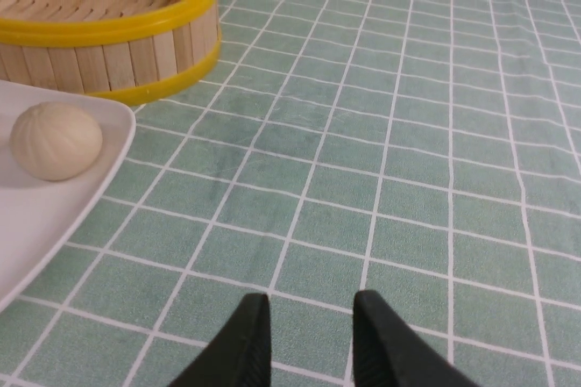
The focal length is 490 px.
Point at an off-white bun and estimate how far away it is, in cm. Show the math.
Pixel: (55, 141)
Edges: (46, 180), (65, 104)
Size in the image = sqrt((65 - 46)**2 + (180 - 104)**2) = 78 px
Physical size ~ 4.8 cm
Depth = focal length * physical size / size in the image = 490 * 4.8 / 78 = 30.2 cm
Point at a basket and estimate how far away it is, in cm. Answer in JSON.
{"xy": [122, 50], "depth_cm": 35.5}
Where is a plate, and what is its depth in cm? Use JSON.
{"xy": [9, 215], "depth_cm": 28.4}
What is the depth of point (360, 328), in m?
0.10
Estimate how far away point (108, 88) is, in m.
0.37
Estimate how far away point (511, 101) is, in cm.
43.9
